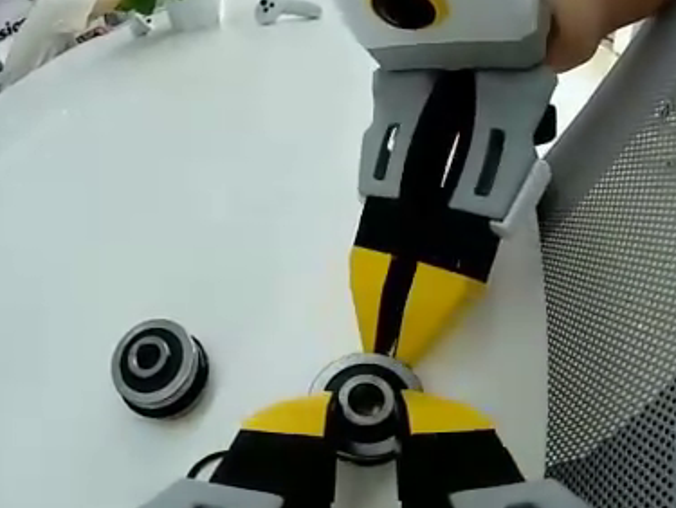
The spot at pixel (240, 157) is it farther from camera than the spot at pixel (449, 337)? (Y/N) Y
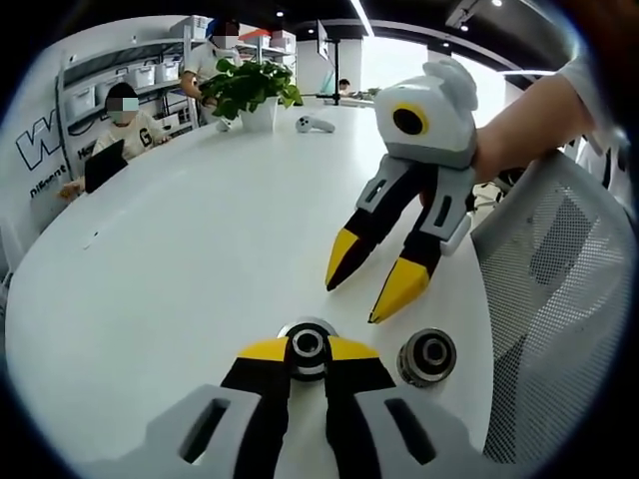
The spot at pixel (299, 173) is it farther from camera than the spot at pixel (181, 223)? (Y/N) Y
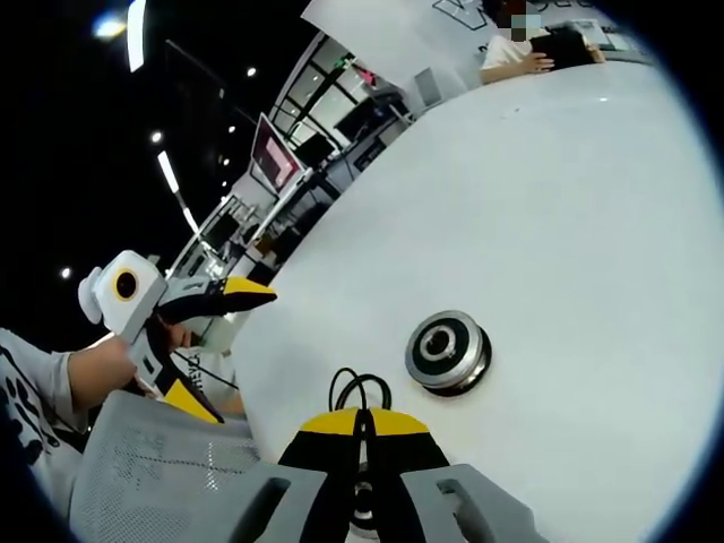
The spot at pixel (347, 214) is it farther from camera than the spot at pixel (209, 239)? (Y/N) N
